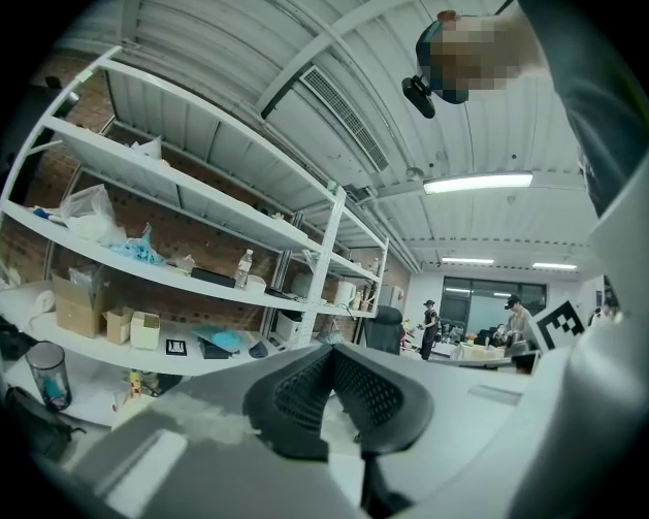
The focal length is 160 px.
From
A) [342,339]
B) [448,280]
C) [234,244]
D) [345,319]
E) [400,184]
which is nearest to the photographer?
[234,244]

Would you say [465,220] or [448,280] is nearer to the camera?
[465,220]

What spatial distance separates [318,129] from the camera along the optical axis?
4.006ft

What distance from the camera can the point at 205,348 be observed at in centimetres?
62.5

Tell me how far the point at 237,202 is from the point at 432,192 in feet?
6.00

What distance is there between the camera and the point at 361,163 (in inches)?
61.44

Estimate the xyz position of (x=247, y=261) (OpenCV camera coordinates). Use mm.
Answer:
(-429, 10, 814)

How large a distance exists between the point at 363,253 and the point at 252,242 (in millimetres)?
1866

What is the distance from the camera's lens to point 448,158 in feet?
4.27

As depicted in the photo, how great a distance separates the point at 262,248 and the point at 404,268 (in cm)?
408.1

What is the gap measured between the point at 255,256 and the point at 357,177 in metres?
1.44

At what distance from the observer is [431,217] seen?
238.1 centimetres

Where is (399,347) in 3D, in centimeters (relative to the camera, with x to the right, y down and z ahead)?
(75.6, 88.2, 134.3)

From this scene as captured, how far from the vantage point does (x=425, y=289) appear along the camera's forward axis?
423.9 centimetres

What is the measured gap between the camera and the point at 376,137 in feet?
4.71

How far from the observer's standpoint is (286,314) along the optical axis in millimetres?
1439

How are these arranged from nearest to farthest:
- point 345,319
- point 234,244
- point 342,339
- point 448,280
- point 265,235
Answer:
point 265,235, point 234,244, point 342,339, point 345,319, point 448,280

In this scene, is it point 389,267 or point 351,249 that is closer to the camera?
point 351,249

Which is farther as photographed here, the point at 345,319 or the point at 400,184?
the point at 345,319

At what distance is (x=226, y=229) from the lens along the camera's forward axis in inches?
44.22

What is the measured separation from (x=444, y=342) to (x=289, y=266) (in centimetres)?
476.7

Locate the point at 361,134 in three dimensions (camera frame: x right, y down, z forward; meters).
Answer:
(0.348, -1.198, 1.242)

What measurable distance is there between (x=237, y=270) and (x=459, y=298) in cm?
535.6
